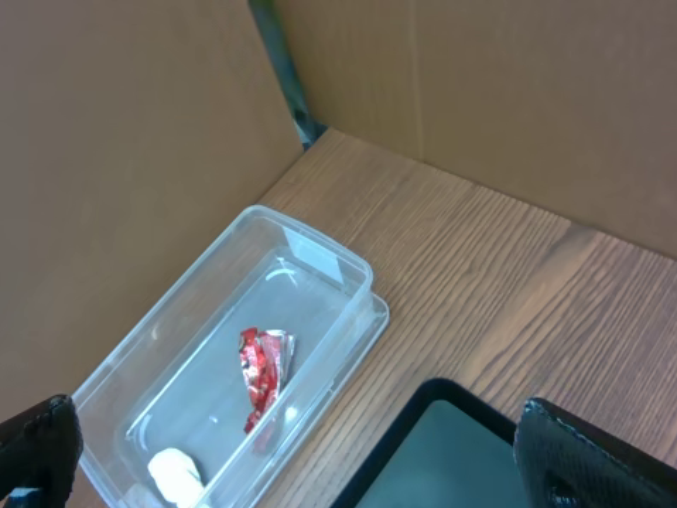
[request] Which of the spot at pixel [558, 484] and the spot at pixel [177, 483] is at the greater distance from the camera? Answer in a sentence.
[reply] The spot at pixel [177, 483] lies farther out.
[request] Could you estimate how far the spot at pixel [62, 54] is from the camera in centimeters? Tell me briefly.
[reply] Depth: 39.0 centimeters.
[request] Need depth of the spot at pixel [457, 198] from the camera. Give it in centimeters. Tell me briefly.
[reply] 59.6 centimeters.
[request] Tell me how far it is between the spot at pixel [232, 309] and the spot at pixel [492, 295]. Give it in centimeters. Tell me briefly.
[reply] Roughly 31.0 centimeters.
[request] Estimate the distance between the camera and the spot at pixel [441, 290]. Give it in centimeters. Tell me briefly.
[reply] Maybe 53.5 centimeters.
[request] Give the 3D distance separating the spot at pixel [441, 290] and the spot at pixel [177, 483]. Give it in centimeters. Tell me briefly.
[reply] Approximately 34.8 centimeters.
[request] How far off is the spot at pixel [558, 484] from the spot at pixel [457, 198] in centimeters? Tell me briefly.
[reply] Estimated: 53.4 centimeters.
